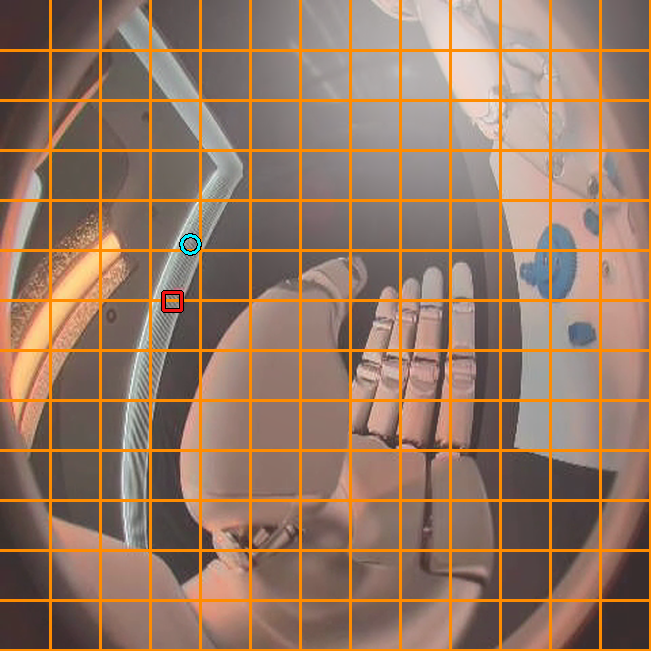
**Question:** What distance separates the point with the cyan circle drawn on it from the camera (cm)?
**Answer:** 99.6

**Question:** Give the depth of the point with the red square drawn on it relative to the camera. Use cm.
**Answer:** 92.8

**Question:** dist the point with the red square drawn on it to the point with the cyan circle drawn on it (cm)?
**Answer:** 33.0

